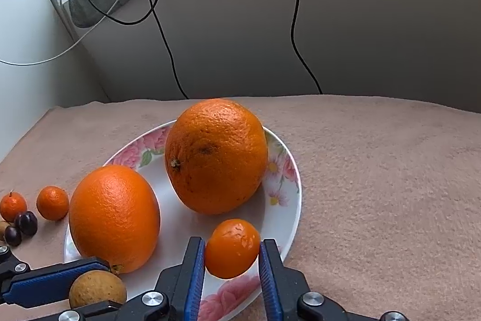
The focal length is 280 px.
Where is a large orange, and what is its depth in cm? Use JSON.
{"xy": [215, 147], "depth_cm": 14.7}
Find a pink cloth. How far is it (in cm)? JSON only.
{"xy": [444, 216], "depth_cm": 13.9}
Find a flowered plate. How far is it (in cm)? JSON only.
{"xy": [272, 210], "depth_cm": 16.2}
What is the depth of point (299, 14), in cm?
30.7
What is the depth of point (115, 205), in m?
0.15
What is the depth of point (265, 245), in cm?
11.6
